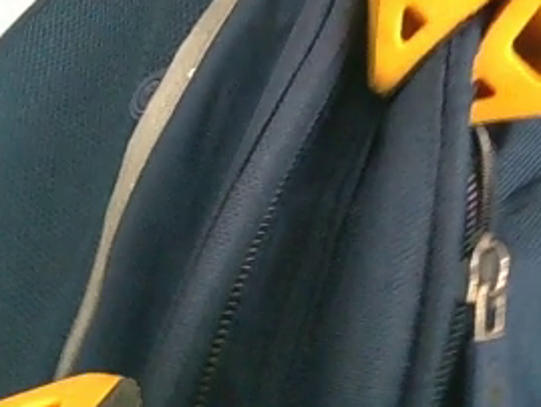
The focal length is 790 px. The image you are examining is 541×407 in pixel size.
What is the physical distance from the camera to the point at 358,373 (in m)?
0.14

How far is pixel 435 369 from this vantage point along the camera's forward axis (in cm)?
13.6

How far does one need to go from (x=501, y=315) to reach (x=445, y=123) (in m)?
0.04

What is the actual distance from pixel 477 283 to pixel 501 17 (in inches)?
1.85

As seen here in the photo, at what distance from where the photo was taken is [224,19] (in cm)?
17.7

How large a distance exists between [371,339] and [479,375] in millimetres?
21

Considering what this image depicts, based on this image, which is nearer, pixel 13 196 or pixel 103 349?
pixel 103 349

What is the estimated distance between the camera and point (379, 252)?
5.43 inches

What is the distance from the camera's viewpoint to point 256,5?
173mm

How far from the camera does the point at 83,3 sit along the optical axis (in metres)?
0.25

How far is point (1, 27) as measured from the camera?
10.69 inches

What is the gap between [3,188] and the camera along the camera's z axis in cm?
23.7

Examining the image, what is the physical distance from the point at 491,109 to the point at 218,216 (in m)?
0.05

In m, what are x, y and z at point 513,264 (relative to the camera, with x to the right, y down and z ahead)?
(0.050, 0.013, 0.160)

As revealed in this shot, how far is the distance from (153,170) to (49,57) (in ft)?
0.31

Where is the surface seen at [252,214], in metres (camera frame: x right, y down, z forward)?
(-0.003, 0.002, 0.143)

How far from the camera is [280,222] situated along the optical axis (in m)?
0.15

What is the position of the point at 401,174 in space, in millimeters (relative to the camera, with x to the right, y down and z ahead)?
(23, -5, 137)

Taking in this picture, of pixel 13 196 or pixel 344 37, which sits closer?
pixel 344 37

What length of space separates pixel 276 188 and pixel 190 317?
0.03 m

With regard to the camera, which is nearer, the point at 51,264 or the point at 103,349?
the point at 103,349
